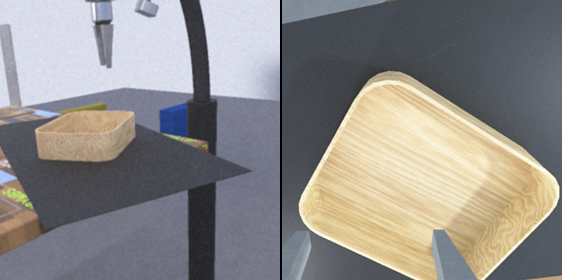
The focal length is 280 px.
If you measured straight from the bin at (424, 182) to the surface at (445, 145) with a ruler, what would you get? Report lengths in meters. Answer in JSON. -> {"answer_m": 0.046}
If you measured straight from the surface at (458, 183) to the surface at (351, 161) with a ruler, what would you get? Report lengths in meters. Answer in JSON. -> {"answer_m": 0.112}
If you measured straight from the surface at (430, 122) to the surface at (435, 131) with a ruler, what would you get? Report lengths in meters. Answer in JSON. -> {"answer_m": 0.010}
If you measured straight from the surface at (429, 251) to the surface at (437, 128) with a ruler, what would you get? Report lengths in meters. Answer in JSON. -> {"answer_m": 0.150}
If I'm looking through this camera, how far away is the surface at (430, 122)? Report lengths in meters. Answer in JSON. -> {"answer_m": 0.262}
